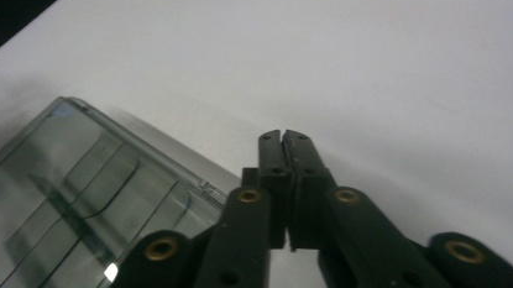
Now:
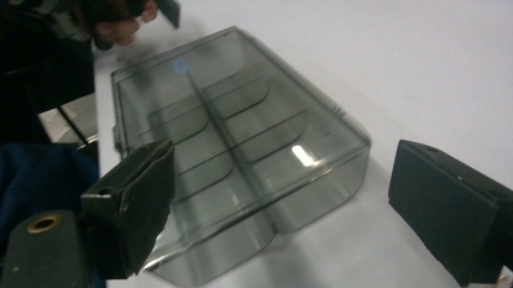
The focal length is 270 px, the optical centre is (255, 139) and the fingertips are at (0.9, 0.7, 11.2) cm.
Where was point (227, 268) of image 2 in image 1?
out of view
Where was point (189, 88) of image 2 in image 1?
[39, 196]
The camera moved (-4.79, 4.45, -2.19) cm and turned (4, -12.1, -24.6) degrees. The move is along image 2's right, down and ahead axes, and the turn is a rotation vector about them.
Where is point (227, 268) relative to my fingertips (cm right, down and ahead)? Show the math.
Match in image 1: out of view, so can't triangulate
Estimated depth ≈ 15.3 cm
Right of the camera = (x - centre x) × depth / focal length = (227 - 255) × 15.3 / 270 = -1.6 cm
Down from the camera = (y - centre y) × depth / focal length = (268 - 139) × 15.3 / 270 = 7.3 cm
From the fingertips = (right, down, depth) - fingertips = (-1.6, 7.3, 15.3) - (0.9, 0.7, 11.2) = (-2.5, 6.6, 4.1) cm
Between the fingers? no
